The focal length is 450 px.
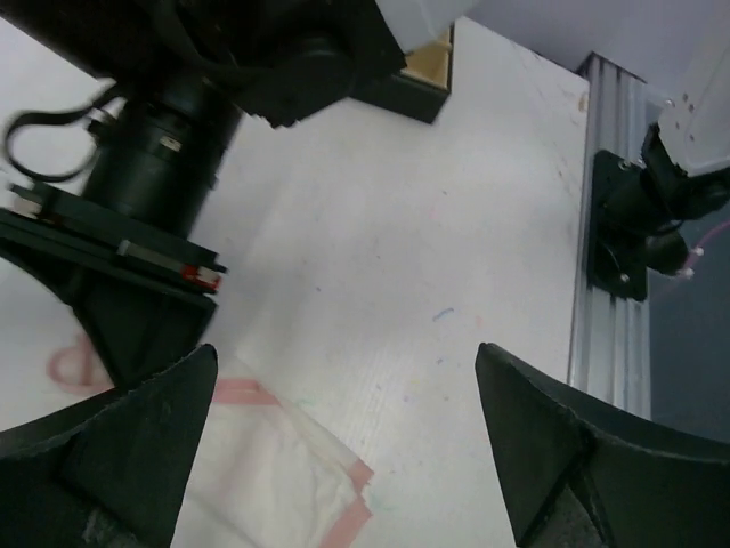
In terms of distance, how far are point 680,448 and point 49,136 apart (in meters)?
0.444

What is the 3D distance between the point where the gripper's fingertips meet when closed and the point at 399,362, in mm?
230

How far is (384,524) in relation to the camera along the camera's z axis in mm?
317

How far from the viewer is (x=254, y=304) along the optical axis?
351 millimetres

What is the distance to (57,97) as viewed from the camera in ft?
1.217

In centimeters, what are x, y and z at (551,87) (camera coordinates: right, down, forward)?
(24.6, -26.2, 60.7)

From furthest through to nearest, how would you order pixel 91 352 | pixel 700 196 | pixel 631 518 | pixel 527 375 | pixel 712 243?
pixel 712 243, pixel 700 196, pixel 91 352, pixel 527 375, pixel 631 518

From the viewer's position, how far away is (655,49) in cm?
62.6

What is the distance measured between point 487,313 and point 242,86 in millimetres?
302

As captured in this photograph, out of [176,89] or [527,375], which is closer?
[527,375]

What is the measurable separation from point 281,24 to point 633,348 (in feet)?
1.476

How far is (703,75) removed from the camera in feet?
1.060

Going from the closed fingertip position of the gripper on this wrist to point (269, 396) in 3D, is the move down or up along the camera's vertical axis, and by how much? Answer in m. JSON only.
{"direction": "down", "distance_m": 0.063}

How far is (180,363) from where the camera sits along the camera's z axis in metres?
0.120

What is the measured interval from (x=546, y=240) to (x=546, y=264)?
3.0 centimetres

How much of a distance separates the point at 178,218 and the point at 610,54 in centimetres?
68.3

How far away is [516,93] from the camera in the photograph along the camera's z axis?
22.62 inches

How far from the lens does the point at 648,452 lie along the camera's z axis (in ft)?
0.213

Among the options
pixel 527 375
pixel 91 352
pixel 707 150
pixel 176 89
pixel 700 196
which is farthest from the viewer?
pixel 700 196

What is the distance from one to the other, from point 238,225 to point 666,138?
1.252 feet

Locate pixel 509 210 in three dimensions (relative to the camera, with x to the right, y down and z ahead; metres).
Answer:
(0.149, -0.073, 0.483)

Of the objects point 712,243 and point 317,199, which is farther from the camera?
point 712,243

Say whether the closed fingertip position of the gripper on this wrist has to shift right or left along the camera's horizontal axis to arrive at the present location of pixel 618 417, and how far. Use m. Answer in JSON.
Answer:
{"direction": "right", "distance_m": 0.057}

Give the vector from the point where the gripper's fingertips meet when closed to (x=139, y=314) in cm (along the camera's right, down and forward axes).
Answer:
(-10.8, -0.6, 7.1)

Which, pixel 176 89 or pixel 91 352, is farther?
pixel 91 352

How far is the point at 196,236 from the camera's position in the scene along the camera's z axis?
35.8 cm

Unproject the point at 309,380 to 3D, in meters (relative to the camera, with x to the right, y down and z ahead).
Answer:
(-0.048, 0.079, 0.341)
